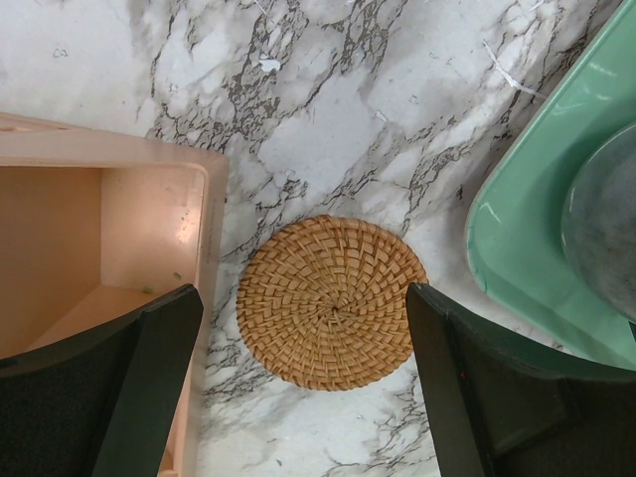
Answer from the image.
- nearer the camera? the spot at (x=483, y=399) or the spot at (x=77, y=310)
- I'd say the spot at (x=483, y=399).
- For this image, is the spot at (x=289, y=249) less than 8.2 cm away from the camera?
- Nope.
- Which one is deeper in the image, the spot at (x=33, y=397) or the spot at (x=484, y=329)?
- The spot at (x=484, y=329).
